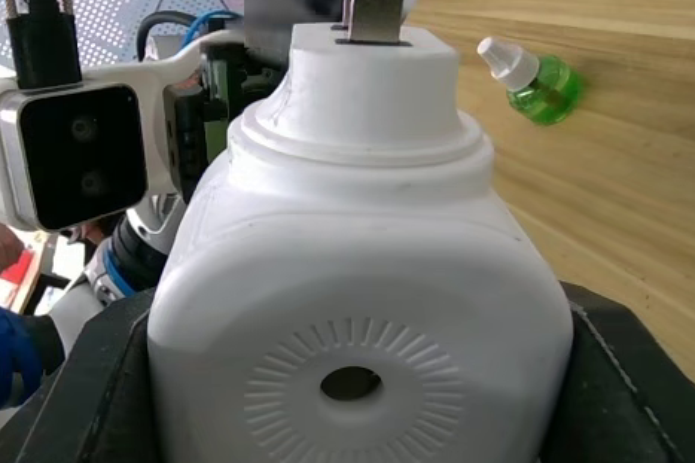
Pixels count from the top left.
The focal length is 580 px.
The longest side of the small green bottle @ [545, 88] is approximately 7.7 centimetres.
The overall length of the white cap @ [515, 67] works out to 4.4 centimetres.
